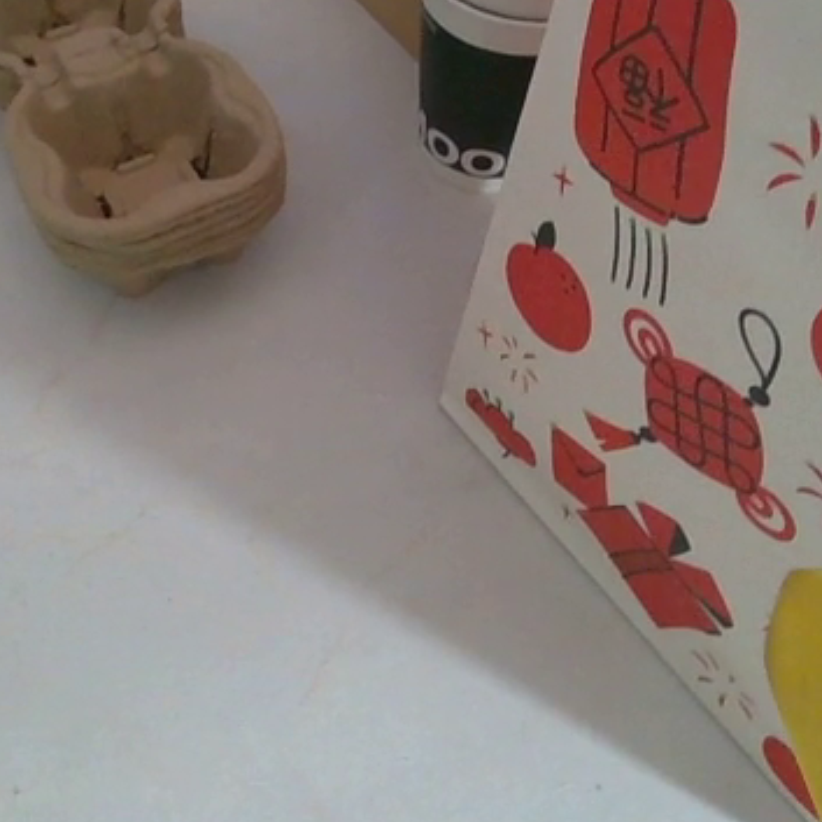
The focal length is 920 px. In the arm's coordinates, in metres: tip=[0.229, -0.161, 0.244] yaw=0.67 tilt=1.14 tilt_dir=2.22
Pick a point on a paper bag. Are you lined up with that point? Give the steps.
Paper bag: pixel (760, 189)
Where the gripper would land if lowered straight down: below the image
Offset right in the image ≈ 0.093 m
Offset up in the image ≈ 0.097 m
Image right, in the arm's axes = (cos(yaw), sin(yaw)) = (cos(0.67), sin(0.67)) = (0.784, 0.621)
Image up, in the arm's axes = (-sin(yaw), cos(yaw)) = (-0.621, 0.784)
Move = offset right × image right + offset up × image up = 0.093 × (0.784, 0.621) + 0.097 × (-0.621, 0.784) = (0.013, 0.134) m
Target = tip + move = (0.229, -0.161) + (0.013, 0.134) = (0.242, -0.027) m
Length of the move = √(0.013² + 0.134²) = 0.135 m
Lined up (within 0.02 m)? 0.135 ≥ 0.02, so no
